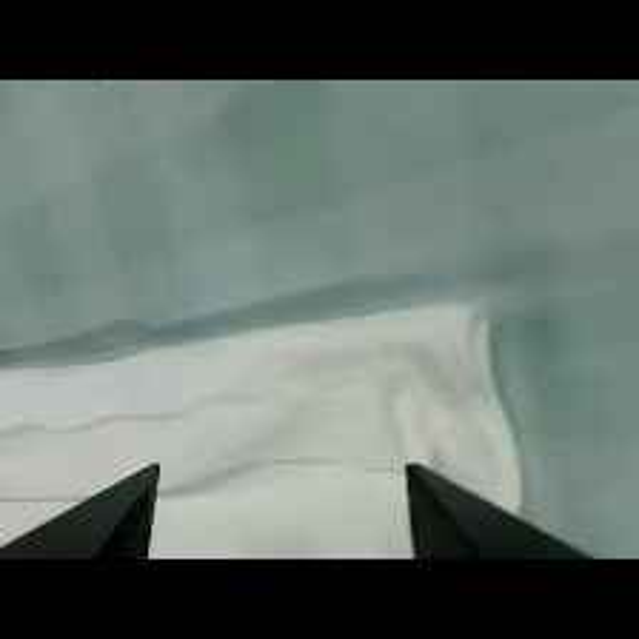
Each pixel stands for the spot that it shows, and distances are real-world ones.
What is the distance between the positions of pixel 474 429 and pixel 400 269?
57 millimetres

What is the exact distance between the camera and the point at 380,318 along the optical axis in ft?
0.724

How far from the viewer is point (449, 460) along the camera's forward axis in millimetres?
221

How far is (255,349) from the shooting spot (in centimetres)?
26.4

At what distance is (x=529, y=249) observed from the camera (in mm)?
181

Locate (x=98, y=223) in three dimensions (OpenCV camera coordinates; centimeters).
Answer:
(-8.3, -6.1, 30.3)

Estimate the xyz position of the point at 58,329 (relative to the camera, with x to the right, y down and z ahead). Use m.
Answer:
(-0.119, -0.014, 0.355)

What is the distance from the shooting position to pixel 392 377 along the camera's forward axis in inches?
8.89

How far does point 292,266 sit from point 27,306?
19.6 centimetres

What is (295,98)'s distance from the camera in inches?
8.43

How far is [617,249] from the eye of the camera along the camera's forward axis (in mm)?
166

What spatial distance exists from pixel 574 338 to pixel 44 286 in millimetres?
269

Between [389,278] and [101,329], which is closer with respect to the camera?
[389,278]

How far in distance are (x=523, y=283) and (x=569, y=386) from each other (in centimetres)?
3.2

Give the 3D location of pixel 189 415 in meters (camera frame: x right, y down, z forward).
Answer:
(-0.041, 0.028, 0.305)

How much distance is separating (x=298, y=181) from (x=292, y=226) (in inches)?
0.64

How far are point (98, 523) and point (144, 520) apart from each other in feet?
0.098

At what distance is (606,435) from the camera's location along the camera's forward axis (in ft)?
0.608

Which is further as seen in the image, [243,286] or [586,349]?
[243,286]

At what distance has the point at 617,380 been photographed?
0.178 m
